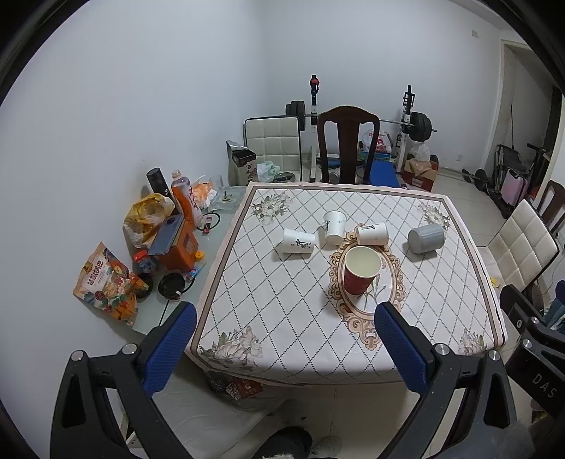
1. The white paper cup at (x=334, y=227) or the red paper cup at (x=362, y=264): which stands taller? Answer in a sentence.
Of the white paper cup at (x=334, y=227) and the red paper cup at (x=362, y=264), the red paper cup is taller.
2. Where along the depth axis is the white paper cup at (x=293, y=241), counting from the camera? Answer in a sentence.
The white paper cup at (x=293, y=241) appears at a camera distance of 60.6 cm.
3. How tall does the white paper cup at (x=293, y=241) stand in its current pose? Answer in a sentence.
The white paper cup at (x=293, y=241) rises 7.0 cm from the work surface.
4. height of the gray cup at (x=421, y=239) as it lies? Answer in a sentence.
The gray cup at (x=421, y=239) rises 8.1 cm from the work surface.
